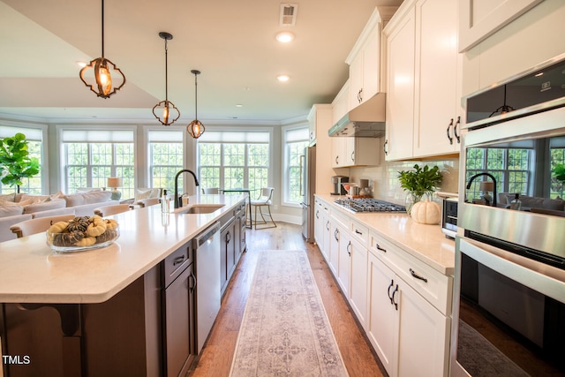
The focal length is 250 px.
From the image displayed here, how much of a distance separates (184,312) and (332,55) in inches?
118

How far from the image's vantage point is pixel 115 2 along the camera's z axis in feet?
6.77

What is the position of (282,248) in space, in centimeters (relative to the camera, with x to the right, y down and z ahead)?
(1, 101, 419)

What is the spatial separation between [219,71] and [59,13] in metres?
1.67

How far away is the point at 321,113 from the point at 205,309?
3.55 metres

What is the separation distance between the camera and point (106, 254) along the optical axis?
1.12m

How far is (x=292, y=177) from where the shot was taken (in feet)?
21.2

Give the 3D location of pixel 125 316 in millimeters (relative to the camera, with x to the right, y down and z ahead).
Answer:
(-655, 535, 1039)

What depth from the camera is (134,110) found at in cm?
566

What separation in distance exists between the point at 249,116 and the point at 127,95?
262 centimetres

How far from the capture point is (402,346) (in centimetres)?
126

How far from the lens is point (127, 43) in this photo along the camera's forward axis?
2.72 m

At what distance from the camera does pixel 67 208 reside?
3393mm

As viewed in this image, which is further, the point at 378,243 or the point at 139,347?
the point at 378,243

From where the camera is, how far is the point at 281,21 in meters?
2.29

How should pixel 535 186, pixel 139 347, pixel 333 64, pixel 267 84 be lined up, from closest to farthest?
pixel 535 186
pixel 139 347
pixel 333 64
pixel 267 84

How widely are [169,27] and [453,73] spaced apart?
2478 mm

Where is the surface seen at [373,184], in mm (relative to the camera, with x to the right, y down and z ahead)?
(1196, -58, 3256)

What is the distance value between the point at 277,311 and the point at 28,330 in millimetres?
1678

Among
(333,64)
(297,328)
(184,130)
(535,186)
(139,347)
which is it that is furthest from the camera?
(184,130)

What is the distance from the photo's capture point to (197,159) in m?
6.62

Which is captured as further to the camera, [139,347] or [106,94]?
[106,94]

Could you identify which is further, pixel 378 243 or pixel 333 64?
pixel 333 64
